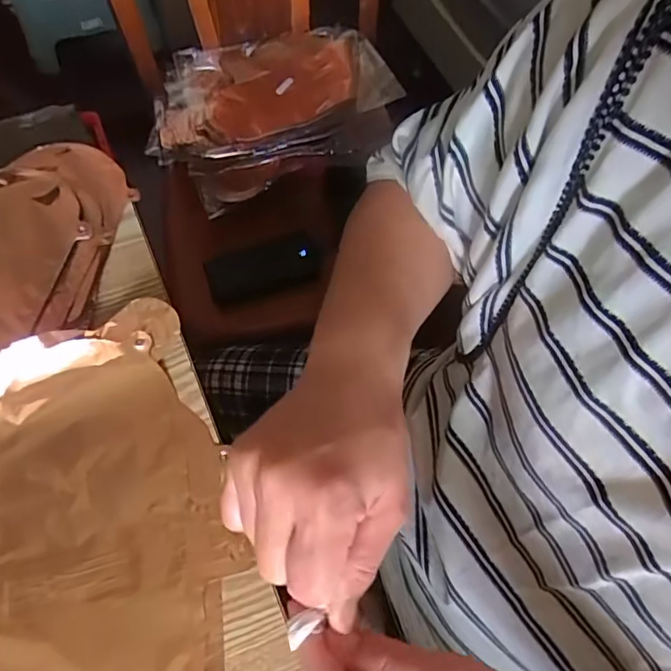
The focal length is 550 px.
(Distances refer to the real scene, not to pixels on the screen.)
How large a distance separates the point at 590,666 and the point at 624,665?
1.08 inches

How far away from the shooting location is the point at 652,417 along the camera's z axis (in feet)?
0.777

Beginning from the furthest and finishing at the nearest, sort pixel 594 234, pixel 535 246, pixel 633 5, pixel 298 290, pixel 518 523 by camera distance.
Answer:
1. pixel 298 290
2. pixel 518 523
3. pixel 535 246
4. pixel 594 234
5. pixel 633 5

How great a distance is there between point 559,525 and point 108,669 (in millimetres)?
253

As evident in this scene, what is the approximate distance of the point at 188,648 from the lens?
0.957 feet

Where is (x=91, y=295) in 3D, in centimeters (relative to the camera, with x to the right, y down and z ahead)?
(-17.5, -2.9, 39.1)

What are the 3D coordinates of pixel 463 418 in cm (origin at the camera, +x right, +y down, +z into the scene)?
(8.8, 5.7, 37.5)

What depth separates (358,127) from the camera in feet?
2.605

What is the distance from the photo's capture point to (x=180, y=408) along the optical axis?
13.85 inches

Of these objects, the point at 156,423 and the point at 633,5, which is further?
the point at 156,423

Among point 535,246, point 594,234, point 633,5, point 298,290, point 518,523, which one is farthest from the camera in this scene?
point 298,290

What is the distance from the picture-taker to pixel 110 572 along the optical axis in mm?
309

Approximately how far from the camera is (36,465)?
0.336 m

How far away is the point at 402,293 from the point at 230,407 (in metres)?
0.336

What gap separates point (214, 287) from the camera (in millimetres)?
811

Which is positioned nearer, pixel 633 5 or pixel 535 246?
pixel 633 5

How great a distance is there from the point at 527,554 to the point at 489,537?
0.029 m

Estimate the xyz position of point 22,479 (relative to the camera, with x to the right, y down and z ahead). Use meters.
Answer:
(-0.191, 0.088, 0.333)

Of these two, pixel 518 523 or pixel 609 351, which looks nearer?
pixel 609 351

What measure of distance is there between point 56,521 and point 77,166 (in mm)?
282

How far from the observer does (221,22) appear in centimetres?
89.0

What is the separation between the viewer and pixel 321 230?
831 mm

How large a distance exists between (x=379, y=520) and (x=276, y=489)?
2.03 inches
